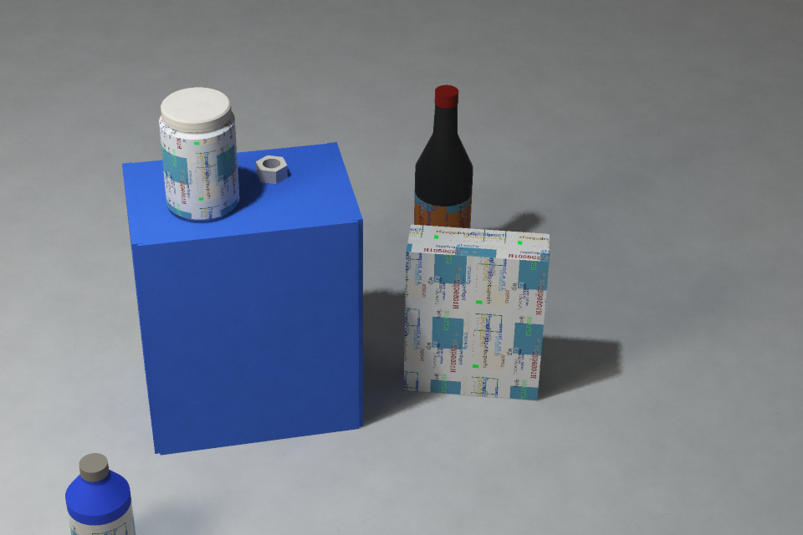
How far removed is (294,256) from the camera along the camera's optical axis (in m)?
1.711

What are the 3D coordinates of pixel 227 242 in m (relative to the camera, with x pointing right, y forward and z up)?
(-0.190, 1.680, 0.028)

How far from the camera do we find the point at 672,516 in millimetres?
1770

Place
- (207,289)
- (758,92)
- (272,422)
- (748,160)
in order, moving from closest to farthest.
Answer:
(207,289), (272,422), (748,160), (758,92)

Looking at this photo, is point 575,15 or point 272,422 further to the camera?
point 575,15

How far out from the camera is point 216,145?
1.643m

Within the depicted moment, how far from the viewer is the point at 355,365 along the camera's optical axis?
5.978 feet

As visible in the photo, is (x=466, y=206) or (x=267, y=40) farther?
(x=267, y=40)

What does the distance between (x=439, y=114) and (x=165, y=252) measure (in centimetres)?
45.4

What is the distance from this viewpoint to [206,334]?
1749mm

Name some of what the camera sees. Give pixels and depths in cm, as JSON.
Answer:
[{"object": "nut", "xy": [272, 170], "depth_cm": 175.3}, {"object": "box", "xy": [474, 311], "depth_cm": 185.6}]

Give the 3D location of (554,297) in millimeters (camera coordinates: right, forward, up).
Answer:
(208, 2103, -41)

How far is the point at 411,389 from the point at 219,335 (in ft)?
0.975

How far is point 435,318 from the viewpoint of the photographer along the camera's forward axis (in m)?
1.869

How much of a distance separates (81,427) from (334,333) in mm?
346

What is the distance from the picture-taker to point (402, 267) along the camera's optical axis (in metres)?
2.154

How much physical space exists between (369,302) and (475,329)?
0.256m

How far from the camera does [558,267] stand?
2.159 metres
